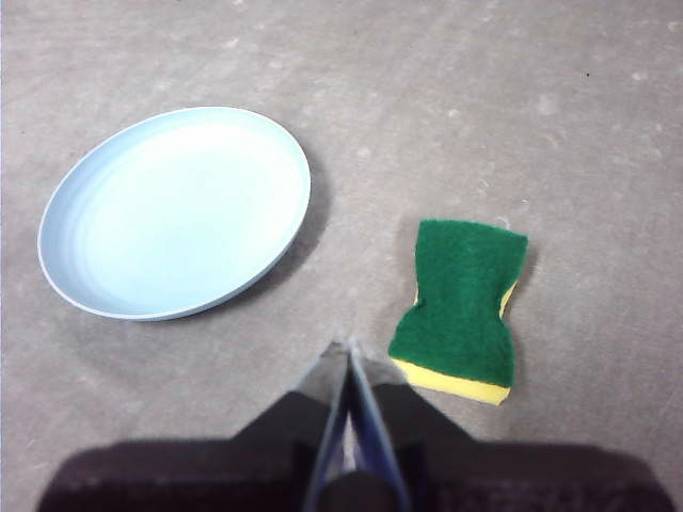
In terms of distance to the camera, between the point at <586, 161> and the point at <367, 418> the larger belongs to the point at <586, 161>.
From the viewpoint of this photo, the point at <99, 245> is 14.1 in away.
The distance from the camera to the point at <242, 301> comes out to 12.9 in.
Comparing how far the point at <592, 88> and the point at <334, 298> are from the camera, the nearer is the point at <334, 298>.
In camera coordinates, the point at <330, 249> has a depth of 13.6 in.
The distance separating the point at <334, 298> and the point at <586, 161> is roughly 8.5 in.
